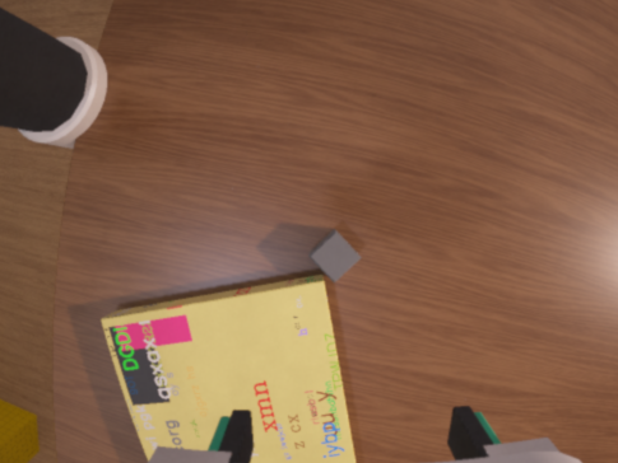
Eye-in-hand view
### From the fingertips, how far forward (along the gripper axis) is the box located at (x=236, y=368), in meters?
0.174 m

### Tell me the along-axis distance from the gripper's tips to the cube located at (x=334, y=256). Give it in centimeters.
17.9 cm

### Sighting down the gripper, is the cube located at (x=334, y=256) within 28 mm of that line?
yes

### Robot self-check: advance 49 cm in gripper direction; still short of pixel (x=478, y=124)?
no

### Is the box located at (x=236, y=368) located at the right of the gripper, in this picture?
no

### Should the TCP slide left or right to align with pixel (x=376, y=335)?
right

